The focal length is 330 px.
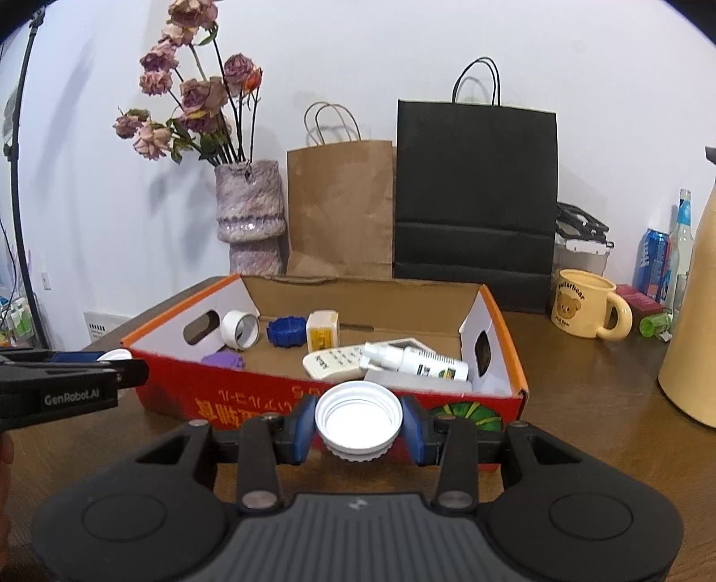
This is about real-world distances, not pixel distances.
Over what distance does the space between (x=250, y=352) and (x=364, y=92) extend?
498 millimetres

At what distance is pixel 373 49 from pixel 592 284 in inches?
22.24

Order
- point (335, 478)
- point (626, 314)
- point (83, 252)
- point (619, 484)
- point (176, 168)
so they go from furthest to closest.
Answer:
point (83, 252), point (176, 168), point (626, 314), point (335, 478), point (619, 484)

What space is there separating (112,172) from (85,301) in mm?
541

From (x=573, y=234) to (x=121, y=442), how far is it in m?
0.620

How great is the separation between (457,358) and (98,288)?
1.168 m

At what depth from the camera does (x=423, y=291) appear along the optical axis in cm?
39.3

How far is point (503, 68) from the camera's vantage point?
42.5 centimetres

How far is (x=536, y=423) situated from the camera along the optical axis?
25.1cm

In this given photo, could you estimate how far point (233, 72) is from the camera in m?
0.363

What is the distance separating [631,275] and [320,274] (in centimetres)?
63.4

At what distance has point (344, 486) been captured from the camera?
0.203 metres

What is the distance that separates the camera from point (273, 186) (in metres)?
0.550

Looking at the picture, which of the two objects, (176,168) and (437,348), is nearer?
(437,348)

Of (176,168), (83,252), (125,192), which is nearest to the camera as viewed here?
(176,168)

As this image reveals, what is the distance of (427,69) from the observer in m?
0.462

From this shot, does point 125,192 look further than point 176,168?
Yes

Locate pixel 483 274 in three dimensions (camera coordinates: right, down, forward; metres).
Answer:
(0.191, -0.075, 0.482)

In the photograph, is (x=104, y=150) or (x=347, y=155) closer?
(x=347, y=155)

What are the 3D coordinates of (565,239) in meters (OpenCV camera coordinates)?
(0.316, -0.128, 0.428)

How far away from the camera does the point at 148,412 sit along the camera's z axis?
26.6 cm

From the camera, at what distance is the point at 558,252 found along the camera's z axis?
0.446 metres

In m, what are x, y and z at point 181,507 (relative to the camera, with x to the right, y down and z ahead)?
(-0.033, 0.034, 0.048)
